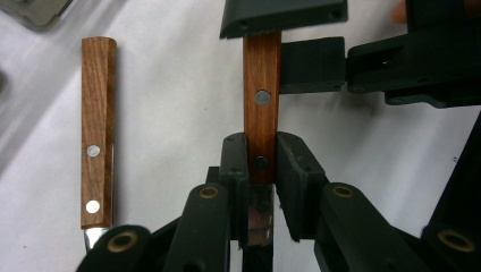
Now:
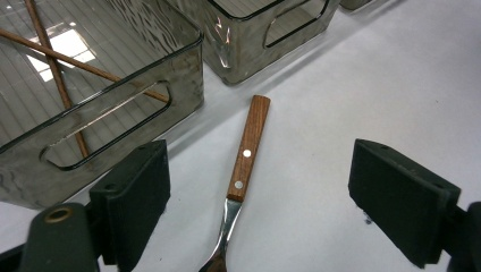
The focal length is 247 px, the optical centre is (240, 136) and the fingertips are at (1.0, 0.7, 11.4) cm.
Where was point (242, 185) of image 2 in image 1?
[98, 206]
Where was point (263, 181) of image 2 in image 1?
[139, 176]
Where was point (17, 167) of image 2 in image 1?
out of view
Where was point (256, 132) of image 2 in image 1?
[100, 108]
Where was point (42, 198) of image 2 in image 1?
out of view
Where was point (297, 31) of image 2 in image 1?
out of view
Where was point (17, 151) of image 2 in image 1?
out of view
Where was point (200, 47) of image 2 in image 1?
out of view
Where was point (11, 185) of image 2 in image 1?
out of view
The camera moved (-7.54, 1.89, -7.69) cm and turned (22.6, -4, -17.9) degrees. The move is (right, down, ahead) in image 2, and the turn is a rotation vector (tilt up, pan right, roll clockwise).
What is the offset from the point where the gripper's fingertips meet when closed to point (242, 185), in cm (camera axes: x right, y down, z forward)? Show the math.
Same point in image 1: (98, 206)
Lens distortion: small
With the camera's turn undone = (98, 206) rotated by (-22.6, 4, 17.9) degrees = (66, 267)
Disparity in x = 66 - 242 = -176 px
Pixels from centre = 66 - 240 = -174 px
Depth = (focal length * move right - pixels from centre * move ahead) / disparity = (247 * (-7.54) - (-174) * (-7.69)) / (-176) = (-1862.38 - 1338.06) / (-176) = -3200.44 / (-176) = 18.2 cm
Right of the camera = (x - centre x) * depth / focal length = (242 - 240) * 18.2 / 247 = 0.1 cm
Down from the camera = (y - centre y) * depth / focal length = (185 - 136) * 18.2 / 247 = 3.6 cm
From the fingertips = (right, down, depth) - fingertips = (0.1, 3.6, 18.2) - (1.0, 0.7, 11.4) = (-0.9, 2.9, 6.8) cm
Is that point where the fingertips would close? no
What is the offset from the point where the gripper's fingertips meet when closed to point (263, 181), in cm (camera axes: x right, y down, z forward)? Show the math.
Same point in image 1: (139, 176)
Lens distortion: small
With the camera's turn undone = (139, 176) rotated by (-22.6, 4, 17.9) degrees = (123, 248)
Disparity in x = 123 - 263 = -140 px
Pixels from centre = 123 - 240 = -117 px
Depth = (focal length * move right - pixels from centre * move ahead) / disparity = (247 * (-7.54) - (-117) * (-7.69)) / (-140) = (-1862.38 - 899.73) / (-140) = -2762.11 / (-140) = 19.7 cm
Right of the camera = (x - centre x) * depth / focal length = (263 - 240) * 19.7 / 247 = 1.8 cm
Down from the camera = (y - centre y) * depth / focal length = (181 - 136) * 19.7 / 247 = 3.6 cm
From the fingertips = (right, down, depth) - fingertips = (1.8, 3.6, 19.7) - (1.0, 0.7, 11.4) = (0.8, 2.9, 8.3) cm
Is that point where the fingertips would close? no
